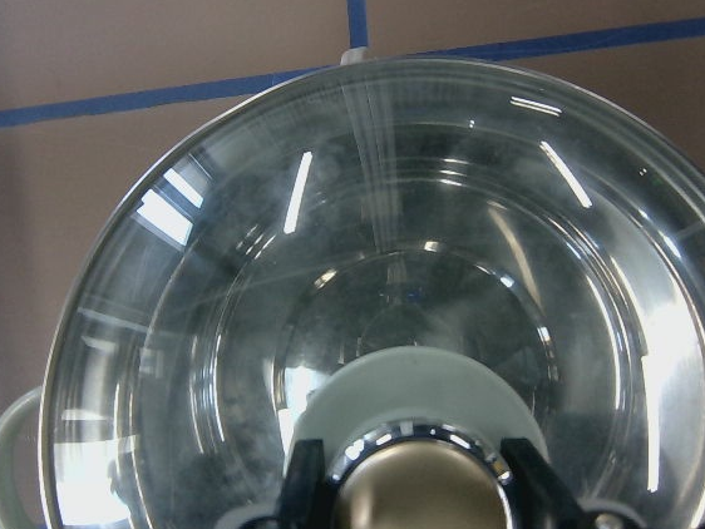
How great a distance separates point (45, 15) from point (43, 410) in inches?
9.86

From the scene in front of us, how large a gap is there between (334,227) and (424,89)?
7.1cm

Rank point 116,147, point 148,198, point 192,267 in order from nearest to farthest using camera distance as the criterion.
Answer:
point 148,198, point 192,267, point 116,147

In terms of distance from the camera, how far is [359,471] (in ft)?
0.444

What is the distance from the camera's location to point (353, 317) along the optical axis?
24.8 centimetres

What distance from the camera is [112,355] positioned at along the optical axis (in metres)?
0.208

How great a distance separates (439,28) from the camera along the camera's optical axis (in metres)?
0.313

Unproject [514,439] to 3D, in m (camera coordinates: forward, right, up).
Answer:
(0.147, 0.041, -0.045)

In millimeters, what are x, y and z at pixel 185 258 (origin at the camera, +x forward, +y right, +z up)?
(222, -63, 2)

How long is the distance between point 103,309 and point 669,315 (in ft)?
0.646

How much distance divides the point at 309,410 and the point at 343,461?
26mm

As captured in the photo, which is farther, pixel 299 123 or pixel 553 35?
pixel 553 35

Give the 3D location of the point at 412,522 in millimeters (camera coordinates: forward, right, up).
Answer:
(131, 13, -58)

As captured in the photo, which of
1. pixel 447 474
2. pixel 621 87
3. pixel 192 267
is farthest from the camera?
pixel 621 87

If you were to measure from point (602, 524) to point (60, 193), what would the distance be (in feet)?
1.058

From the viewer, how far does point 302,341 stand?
24.9cm

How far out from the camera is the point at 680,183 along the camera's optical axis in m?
0.174

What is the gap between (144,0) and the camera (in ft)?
1.079

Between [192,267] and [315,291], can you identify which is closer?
[192,267]

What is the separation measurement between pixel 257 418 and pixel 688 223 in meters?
0.179

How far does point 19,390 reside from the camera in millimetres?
338

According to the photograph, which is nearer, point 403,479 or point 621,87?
point 403,479

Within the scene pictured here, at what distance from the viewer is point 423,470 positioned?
0.440 feet
